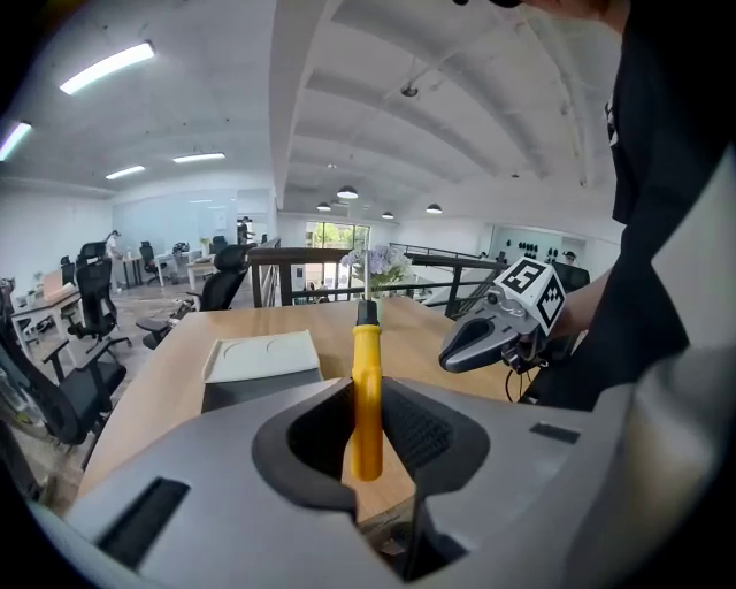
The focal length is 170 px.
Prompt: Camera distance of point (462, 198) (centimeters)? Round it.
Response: approximately 535 centimeters

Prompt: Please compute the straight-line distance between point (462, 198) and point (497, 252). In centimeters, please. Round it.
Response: approximately 242 centimeters

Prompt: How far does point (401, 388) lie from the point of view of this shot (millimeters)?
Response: approximately 96 millimeters

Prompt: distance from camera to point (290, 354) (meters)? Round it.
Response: approximately 0.37 meters

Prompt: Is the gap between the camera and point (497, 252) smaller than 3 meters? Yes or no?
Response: no

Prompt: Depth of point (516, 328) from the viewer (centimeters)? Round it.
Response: approximately 17 centimeters

